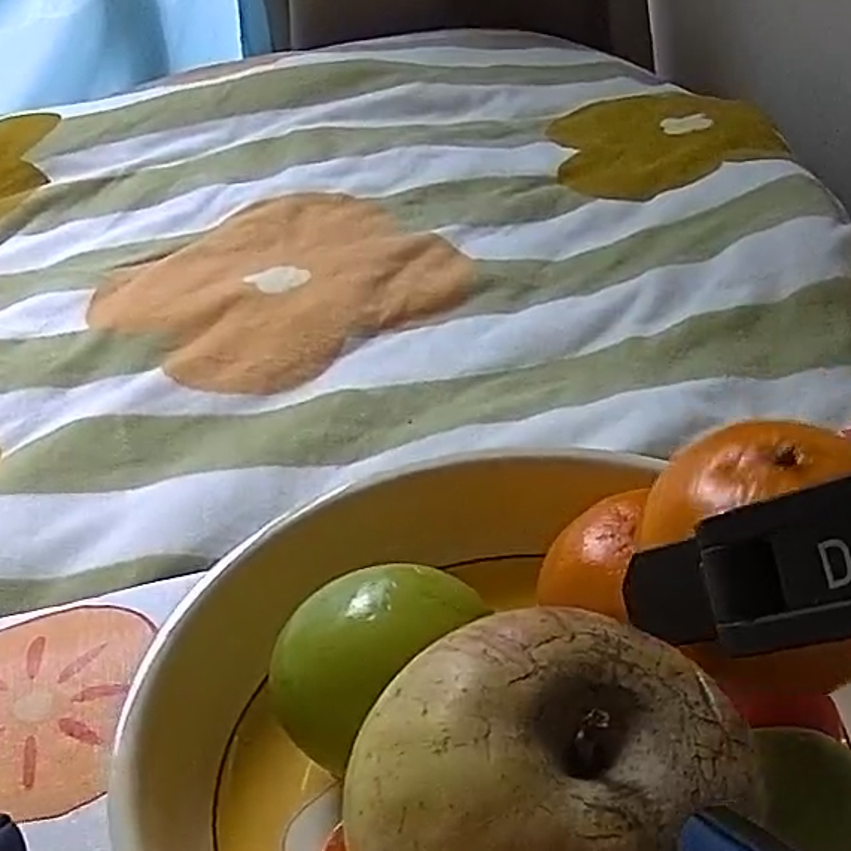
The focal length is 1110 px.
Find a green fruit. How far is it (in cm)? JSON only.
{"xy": [365, 625], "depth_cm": 25.6}
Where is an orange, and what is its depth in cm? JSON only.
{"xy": [580, 571], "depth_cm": 27.2}
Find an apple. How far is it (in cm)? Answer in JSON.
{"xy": [531, 766], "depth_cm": 17.0}
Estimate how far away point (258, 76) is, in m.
1.120
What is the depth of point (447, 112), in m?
1.035
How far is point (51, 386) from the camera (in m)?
0.763
